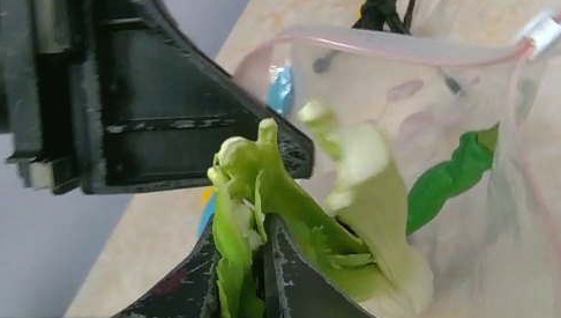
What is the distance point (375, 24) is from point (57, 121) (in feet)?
1.31

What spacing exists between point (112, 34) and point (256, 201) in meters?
0.09

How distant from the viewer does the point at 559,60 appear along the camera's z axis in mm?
427

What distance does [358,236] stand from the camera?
18.6 centimetres

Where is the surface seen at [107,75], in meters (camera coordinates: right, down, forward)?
(-0.063, -0.030, 0.180)

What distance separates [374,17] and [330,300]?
0.46 metres

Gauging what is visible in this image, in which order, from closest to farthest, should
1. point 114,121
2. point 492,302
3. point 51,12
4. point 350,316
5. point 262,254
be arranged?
point 350,316 < point 262,254 < point 51,12 < point 114,121 < point 492,302

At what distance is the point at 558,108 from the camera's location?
40.8 centimetres

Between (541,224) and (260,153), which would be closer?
(260,153)

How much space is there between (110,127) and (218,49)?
69.9cm

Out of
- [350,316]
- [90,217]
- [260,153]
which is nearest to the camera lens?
[350,316]

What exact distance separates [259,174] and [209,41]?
73.8 centimetres

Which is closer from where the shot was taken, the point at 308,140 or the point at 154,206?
the point at 308,140

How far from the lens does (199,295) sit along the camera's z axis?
0.09 meters

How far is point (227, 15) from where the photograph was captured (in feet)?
2.81

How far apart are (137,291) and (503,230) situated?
16.87 inches

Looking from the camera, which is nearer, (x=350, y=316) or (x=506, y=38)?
(x=350, y=316)

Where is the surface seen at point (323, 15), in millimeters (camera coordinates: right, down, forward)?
(57, -190, 663)

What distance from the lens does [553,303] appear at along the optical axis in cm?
34.1

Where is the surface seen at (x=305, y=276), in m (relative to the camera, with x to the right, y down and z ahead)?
(0.005, 0.022, 0.095)

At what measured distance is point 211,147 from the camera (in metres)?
0.19

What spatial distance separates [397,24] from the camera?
1.672 feet

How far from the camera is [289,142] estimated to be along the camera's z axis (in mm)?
194
